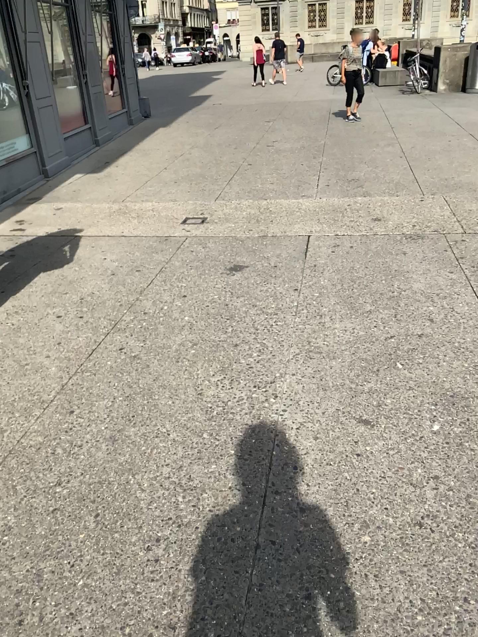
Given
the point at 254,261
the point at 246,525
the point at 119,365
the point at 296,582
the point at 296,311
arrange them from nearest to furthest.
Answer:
1. the point at 296,582
2. the point at 246,525
3. the point at 119,365
4. the point at 296,311
5. the point at 254,261

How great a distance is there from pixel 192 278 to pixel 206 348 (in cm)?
103

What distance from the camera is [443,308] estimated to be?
320 centimetres

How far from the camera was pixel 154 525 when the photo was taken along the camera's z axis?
1.86 meters

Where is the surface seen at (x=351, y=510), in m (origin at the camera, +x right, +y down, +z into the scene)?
(0.40, 0.70, 1.87)

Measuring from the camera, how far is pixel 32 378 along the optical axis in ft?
9.07

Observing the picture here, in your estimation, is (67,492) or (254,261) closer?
(67,492)

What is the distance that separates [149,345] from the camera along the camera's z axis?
300 centimetres

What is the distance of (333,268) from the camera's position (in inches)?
153

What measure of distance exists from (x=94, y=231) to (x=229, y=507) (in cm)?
364

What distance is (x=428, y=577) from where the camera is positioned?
1.63 m

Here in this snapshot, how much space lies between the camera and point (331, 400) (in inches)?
96.8

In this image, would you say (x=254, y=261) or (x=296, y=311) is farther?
(x=254, y=261)

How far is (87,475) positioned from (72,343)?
1.15 metres

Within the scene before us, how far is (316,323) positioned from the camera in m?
3.13

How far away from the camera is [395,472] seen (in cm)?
202

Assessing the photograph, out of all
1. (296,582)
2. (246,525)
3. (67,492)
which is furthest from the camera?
(67,492)

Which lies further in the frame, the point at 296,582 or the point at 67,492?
the point at 67,492

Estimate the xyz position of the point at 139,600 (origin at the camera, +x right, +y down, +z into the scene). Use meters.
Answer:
(-0.30, 0.87, 1.61)

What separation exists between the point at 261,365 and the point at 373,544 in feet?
3.84

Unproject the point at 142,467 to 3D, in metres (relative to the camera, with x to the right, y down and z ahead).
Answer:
(-0.38, 0.62, 2.12)

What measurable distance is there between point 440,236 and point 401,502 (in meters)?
2.95

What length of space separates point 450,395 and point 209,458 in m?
1.14
